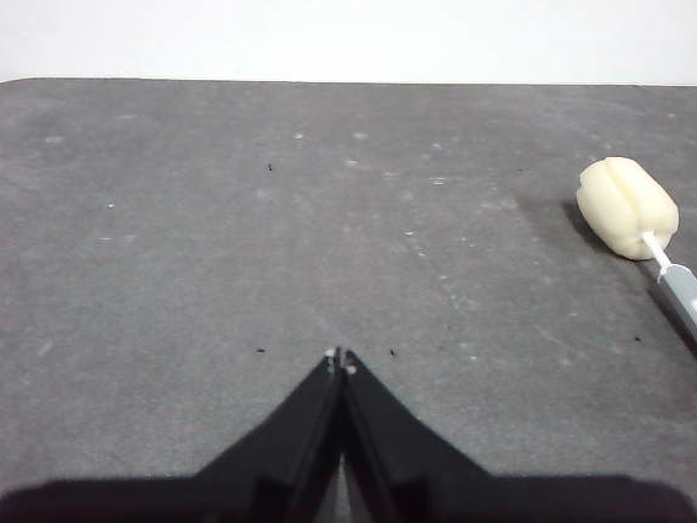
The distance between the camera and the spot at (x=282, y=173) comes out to 48 centimetres.
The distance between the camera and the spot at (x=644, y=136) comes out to 60 centimetres.
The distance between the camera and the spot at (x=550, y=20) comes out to 68 centimetres.
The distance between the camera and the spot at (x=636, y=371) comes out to 30 centimetres.
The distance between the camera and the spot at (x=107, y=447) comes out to 24 centimetres.
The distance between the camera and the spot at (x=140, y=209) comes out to 42 centimetres.
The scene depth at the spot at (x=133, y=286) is 34 centimetres.
